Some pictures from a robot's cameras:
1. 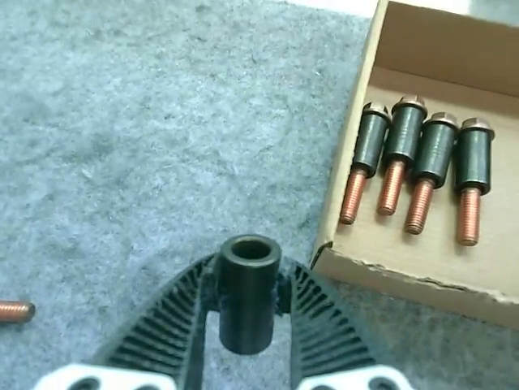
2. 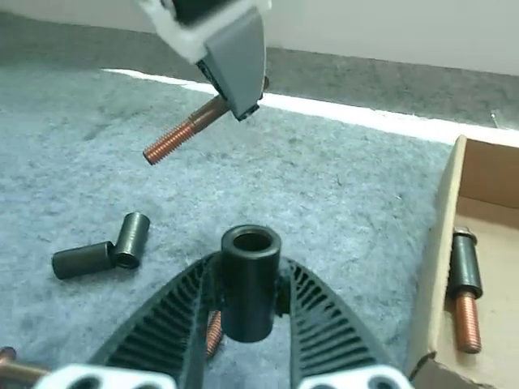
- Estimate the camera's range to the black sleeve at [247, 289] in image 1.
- It's roughly 11.3 cm from the lens.
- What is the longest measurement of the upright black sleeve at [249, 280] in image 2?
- It's about 4.0 cm long.
